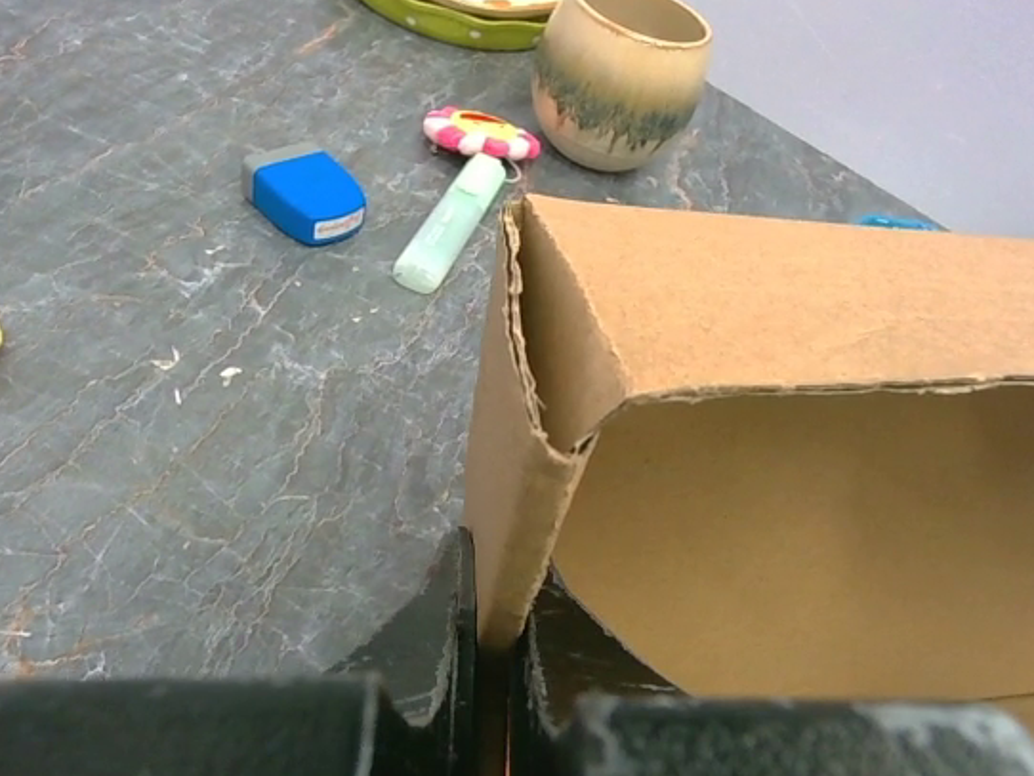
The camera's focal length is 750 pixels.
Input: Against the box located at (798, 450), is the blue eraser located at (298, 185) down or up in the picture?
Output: up
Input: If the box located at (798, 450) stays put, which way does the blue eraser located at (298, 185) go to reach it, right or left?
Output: right
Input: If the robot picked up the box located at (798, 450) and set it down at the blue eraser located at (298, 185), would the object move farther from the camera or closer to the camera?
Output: farther
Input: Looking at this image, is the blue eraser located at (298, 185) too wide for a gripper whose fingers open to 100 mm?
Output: No
